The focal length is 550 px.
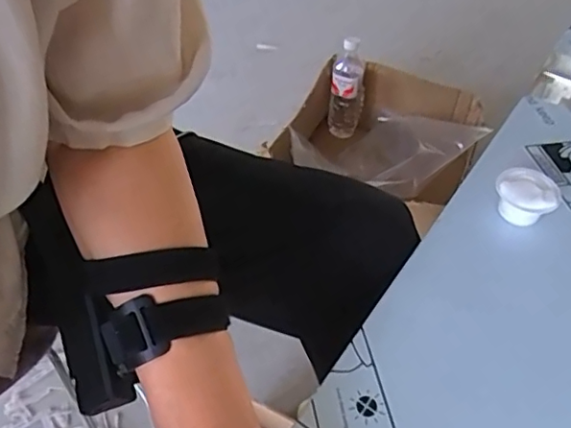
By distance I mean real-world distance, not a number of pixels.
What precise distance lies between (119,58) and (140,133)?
0.050 m

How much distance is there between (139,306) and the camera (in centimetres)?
31.0

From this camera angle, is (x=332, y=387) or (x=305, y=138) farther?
(x=305, y=138)

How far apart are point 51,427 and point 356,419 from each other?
60.2cm

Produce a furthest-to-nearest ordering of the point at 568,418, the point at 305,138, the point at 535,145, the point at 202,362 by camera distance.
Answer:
the point at 305,138
the point at 535,145
the point at 568,418
the point at 202,362

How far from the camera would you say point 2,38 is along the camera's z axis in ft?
0.712

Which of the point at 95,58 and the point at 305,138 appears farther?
the point at 305,138

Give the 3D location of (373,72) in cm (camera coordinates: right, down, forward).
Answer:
(20.0, -32.0, 124.8)

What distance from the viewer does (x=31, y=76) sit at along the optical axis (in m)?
0.229

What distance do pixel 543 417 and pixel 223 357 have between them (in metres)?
0.222

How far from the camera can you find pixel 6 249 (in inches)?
12.87

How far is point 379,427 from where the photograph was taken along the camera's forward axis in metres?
0.363

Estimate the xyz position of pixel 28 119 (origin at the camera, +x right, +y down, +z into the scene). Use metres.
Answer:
(-0.111, -0.041, 0.242)

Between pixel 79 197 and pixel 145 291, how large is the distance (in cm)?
6.9

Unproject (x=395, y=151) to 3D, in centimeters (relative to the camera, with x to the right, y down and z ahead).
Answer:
(23.6, -13.4, 117.9)

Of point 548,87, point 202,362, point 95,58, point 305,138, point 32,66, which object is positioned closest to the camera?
point 32,66

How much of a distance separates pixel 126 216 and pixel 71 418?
2.010 ft

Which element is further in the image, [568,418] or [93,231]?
[568,418]

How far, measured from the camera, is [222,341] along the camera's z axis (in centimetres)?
32.4

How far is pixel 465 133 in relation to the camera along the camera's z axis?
111.8cm

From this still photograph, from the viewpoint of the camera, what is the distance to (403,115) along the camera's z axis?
1236 millimetres

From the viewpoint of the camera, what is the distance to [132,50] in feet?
0.901

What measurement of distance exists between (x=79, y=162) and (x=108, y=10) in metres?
0.101
